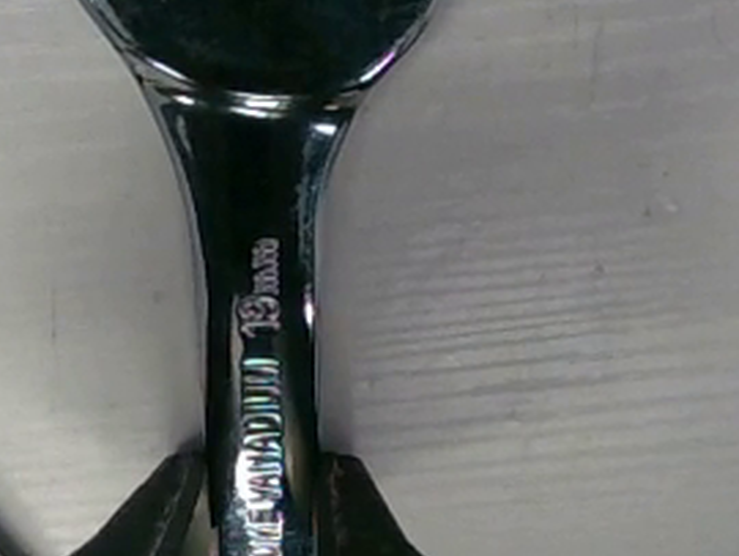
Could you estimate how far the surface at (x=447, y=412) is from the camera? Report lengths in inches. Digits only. 5.5
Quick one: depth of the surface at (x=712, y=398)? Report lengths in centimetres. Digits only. 14.3
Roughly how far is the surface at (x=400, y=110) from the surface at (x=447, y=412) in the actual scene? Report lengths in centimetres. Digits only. 4.4
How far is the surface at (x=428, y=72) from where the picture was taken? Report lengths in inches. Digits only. 4.4
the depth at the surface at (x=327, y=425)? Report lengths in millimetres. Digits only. 139
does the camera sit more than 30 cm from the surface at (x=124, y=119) No
